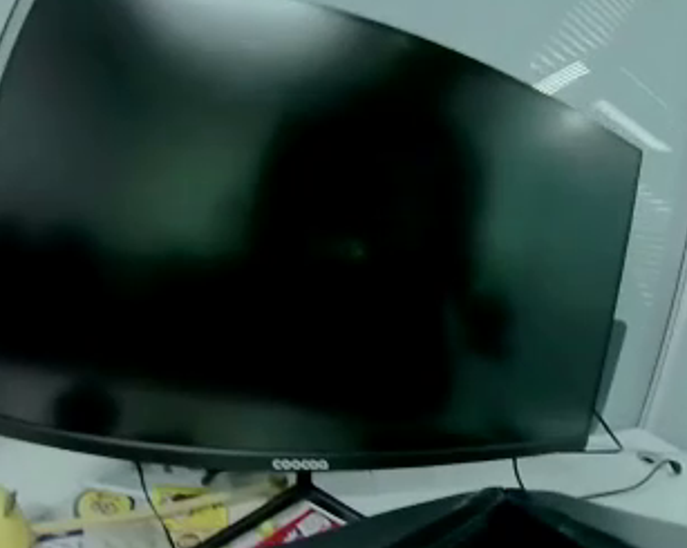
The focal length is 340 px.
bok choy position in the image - can't see any bok choy
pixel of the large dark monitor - x=287, y=227
